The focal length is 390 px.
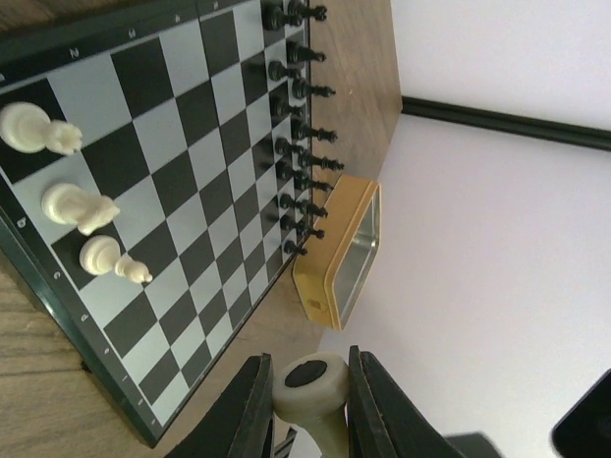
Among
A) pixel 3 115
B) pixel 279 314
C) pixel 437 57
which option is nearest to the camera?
pixel 3 115

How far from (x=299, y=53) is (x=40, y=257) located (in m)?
0.24

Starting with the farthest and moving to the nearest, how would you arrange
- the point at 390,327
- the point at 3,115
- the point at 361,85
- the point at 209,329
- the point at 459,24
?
the point at 390,327
the point at 459,24
the point at 361,85
the point at 209,329
the point at 3,115

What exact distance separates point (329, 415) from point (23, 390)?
191 millimetres

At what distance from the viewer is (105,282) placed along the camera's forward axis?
205 millimetres

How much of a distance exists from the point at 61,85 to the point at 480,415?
77.7 cm

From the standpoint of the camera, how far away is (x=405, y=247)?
0.79 m

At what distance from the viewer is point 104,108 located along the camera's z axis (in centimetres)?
17.7

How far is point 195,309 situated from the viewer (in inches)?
11.41

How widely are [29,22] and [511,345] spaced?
78.7 cm

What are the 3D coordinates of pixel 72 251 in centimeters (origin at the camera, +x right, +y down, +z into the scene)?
(-11.0, 1.0, 18.1)

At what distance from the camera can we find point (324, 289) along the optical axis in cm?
49.0

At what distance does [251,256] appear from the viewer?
1.142 ft

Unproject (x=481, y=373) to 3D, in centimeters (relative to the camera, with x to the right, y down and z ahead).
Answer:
(32.5, 26.7, 69.8)

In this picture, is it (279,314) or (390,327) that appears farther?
(390,327)

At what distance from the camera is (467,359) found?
71.1cm

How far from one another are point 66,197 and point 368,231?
0.55 metres

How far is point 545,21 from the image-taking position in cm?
54.9

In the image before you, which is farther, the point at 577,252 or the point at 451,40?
the point at 577,252

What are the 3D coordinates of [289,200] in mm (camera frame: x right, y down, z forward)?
(-16, -28, 376)

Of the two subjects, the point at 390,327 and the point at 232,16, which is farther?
the point at 390,327

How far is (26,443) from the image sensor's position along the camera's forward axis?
206mm

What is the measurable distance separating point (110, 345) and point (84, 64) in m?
0.15
